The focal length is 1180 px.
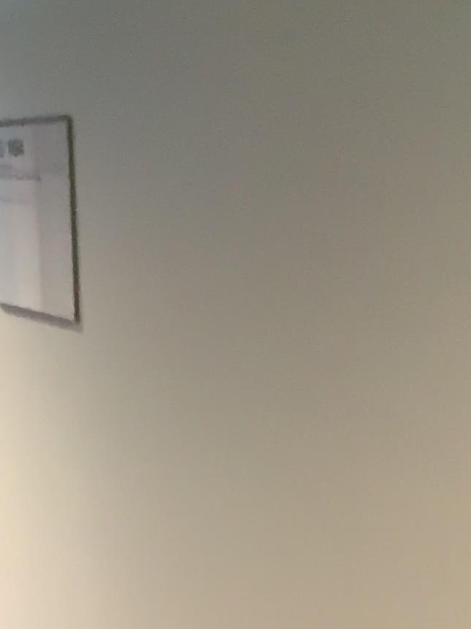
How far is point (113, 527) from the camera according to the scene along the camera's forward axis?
3.88ft

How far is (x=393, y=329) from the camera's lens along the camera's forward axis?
80 cm

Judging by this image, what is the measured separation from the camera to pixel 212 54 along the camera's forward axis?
95 centimetres

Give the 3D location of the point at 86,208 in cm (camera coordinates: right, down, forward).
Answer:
(-15, -10, 116)

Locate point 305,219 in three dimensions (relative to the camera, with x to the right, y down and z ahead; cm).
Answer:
(5, -7, 87)

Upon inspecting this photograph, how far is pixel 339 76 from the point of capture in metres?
0.82

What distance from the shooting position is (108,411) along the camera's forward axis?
117 cm

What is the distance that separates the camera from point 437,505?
30.8 inches

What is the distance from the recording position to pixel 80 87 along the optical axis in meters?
1.15

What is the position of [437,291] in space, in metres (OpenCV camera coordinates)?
(0.13, -0.02, 0.76)

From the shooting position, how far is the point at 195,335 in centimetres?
102

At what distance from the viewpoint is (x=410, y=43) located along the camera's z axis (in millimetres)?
755
